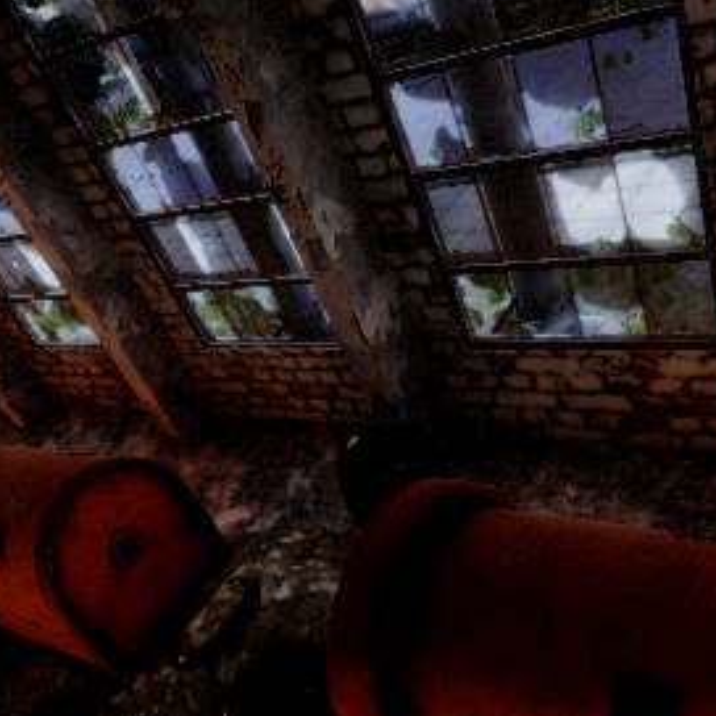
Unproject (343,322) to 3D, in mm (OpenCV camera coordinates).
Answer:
(-158, -319, 9401)

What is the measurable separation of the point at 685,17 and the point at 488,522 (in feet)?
13.0

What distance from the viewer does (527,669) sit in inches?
207

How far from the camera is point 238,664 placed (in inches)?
327

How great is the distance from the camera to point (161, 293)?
12316mm

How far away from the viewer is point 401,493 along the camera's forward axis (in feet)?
21.9

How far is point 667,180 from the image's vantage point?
15.3 metres

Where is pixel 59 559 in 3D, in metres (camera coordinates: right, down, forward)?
(-3.24, 2.21, 8.91)

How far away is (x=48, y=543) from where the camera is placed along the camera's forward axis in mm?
8717

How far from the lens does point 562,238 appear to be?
15082 millimetres

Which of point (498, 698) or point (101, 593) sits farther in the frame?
point (101, 593)

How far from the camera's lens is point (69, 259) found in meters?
11.7

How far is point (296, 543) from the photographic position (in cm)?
1032

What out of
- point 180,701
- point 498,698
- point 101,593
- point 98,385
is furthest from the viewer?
point 98,385

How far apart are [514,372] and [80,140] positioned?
20.1 ft

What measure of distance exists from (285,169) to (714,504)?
5336mm

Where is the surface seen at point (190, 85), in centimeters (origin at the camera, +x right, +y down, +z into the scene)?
(-206, -323, 1114)

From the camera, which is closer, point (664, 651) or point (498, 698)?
point (664, 651)

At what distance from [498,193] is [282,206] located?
2421 millimetres

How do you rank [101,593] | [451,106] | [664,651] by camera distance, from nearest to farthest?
[664,651], [101,593], [451,106]

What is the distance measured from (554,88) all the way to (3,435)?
48.3 ft

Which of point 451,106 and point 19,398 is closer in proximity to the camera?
point 19,398

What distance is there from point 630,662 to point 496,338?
17.0ft
